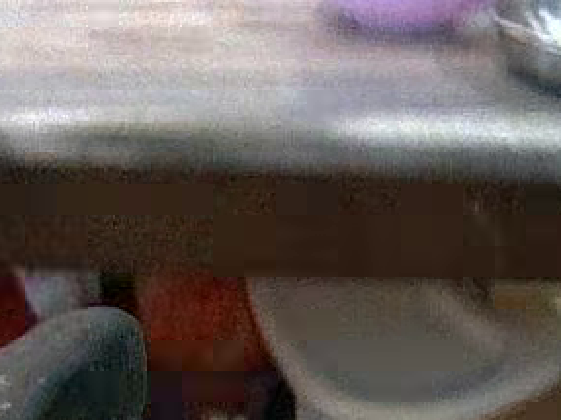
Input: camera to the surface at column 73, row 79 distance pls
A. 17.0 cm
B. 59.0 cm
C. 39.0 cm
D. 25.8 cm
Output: C
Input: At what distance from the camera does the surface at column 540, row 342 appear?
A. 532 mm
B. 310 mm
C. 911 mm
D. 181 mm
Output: C
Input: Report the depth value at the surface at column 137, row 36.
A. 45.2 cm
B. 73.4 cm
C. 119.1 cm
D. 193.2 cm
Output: A
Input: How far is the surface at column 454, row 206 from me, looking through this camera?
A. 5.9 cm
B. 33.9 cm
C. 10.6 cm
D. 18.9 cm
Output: B
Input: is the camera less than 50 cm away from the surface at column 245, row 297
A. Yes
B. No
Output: B
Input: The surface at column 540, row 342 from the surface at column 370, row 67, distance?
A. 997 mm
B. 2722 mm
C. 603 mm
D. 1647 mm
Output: C
